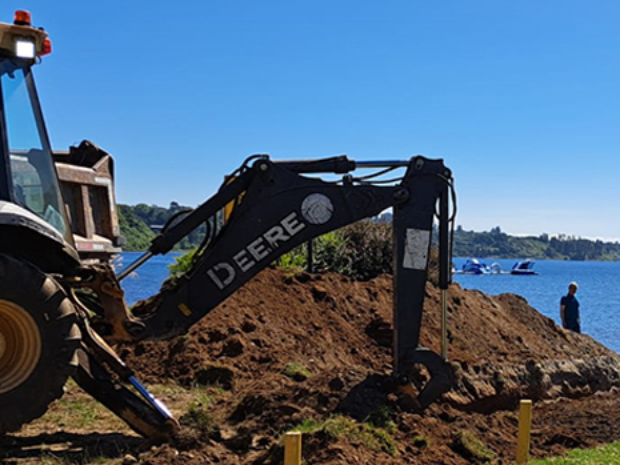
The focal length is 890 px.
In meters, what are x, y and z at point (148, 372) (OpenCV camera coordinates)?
(-2.25, 1.96, 12.62)

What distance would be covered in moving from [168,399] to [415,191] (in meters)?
4.09

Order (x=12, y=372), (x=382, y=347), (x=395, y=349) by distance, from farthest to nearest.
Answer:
(x=382, y=347) → (x=395, y=349) → (x=12, y=372)

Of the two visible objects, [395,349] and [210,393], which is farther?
[210,393]

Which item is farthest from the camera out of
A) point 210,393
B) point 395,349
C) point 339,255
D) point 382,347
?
point 339,255

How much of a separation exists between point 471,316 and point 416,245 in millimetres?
6039

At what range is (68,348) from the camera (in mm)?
7725

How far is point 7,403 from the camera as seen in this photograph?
7476 mm

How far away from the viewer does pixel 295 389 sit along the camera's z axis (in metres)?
9.81

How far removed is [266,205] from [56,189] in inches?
83.4

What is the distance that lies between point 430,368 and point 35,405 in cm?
396

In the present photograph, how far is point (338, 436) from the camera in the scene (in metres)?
7.92

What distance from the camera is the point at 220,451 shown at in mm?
8165

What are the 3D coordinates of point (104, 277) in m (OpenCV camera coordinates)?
(-1.93, 0.43, 8.57)

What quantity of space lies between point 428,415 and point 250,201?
2.94 meters

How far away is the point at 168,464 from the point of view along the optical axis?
7.74 metres

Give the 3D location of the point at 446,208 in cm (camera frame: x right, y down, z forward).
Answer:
(148, -26, 965)

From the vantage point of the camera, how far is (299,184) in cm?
944

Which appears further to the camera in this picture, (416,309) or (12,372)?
(416,309)

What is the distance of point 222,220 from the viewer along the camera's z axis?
388 inches

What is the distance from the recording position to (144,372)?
12.6 metres

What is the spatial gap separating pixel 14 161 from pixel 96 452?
8.82 ft
